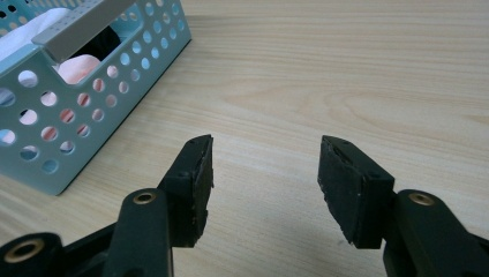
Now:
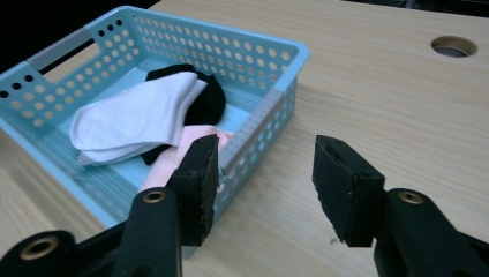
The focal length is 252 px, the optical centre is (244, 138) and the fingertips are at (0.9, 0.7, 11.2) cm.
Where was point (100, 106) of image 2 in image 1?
out of view
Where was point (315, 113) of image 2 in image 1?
[214, 35]
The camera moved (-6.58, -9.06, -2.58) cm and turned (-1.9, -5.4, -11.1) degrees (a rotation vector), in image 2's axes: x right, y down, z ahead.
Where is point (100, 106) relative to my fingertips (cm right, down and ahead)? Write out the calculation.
Match in image 1: out of view, so can't triangulate
Depth ≈ 29.4 cm
Right of the camera = (x - centre x) × depth / focal length = (100 - 244) × 29.4 / 252 = -16.8 cm
Down from the camera = (y - centre y) × depth / focal length = (106 - 138) × 29.4 / 252 = -3.7 cm
Offset = (right, down, depth) - fingertips = (-16.8, -3.7, 29.4) - (0.9, 0.7, 11.2) = (-17.7, -4.4, 18.2) cm
Between the fingers? no
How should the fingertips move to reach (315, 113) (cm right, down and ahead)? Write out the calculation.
Match in image 1: (214, 35)
Lens distortion: small
Corrected for the turn = (214, 35) rotated by (1.9, 5.4, 11.1) degrees = (259, 24)
Parallax in y = 24 - 113 = -89 px
Pixels from centre = 24 - 138 = -114 px
Depth = (focal length × move down - pixels from centre × move ahead) / parallax = (252 × (-9.06) - (-114) × (-2.58)) / (-89) = (-2283.12 - 294.12) / (-89) = -2577.24 / (-89) = 29.0 cm
Right of the camera = (x - centre x) × depth / focal length = (315 - 244) × 29.0 / 252 = 8.2 cm
Down from the camera = (y - centre y) × depth / focal length = (113 - 138) × 29.0 / 252 = -2.9 cm
Offset = (right, down, depth) - fingertips = (8.2, -2.9, 29.0) - (0.9, 0.7, 11.2) = (7.3, -3.6, 17.8) cm
Between the fingers? no
